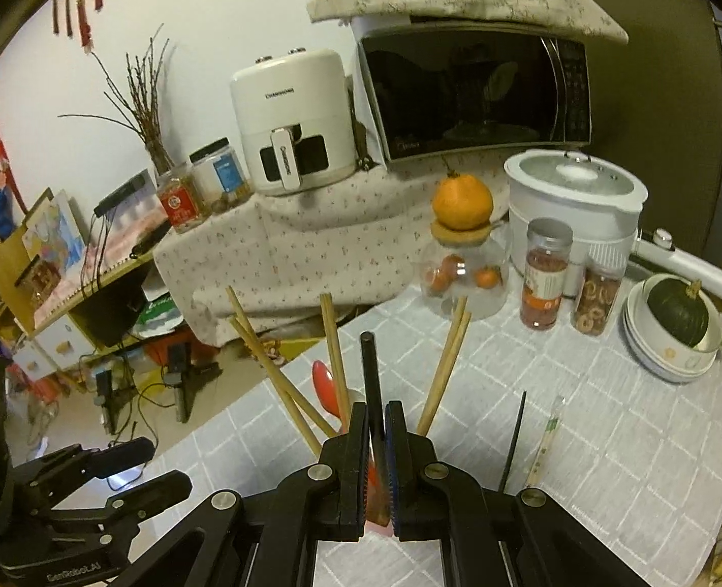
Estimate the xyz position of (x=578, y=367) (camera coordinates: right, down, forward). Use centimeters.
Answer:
(27.8, 8.6, 32.1)

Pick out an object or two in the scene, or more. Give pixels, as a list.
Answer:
- black chopstick (371,374)

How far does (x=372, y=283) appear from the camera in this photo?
672 mm

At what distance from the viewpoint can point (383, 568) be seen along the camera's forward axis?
21.0 centimetres

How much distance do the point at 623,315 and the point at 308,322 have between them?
64.4cm

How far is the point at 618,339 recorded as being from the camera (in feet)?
1.078

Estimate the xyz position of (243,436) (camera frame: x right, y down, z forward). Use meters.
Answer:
(-0.161, 0.187, 0.368)

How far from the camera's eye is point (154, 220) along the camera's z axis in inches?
28.03

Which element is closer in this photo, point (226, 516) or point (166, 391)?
point (226, 516)

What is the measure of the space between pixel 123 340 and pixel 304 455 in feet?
2.722

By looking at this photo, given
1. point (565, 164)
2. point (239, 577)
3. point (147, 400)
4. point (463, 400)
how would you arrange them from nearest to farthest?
point (239, 577) → point (463, 400) → point (565, 164) → point (147, 400)

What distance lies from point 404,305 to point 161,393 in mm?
834

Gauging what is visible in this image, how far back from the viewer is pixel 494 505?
6.2cm

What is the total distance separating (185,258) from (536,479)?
75.8 cm

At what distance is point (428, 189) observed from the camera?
0.590 meters

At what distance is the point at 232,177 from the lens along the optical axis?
0.594 meters

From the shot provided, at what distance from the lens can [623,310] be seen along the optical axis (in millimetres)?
334

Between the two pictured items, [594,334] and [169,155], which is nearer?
[594,334]
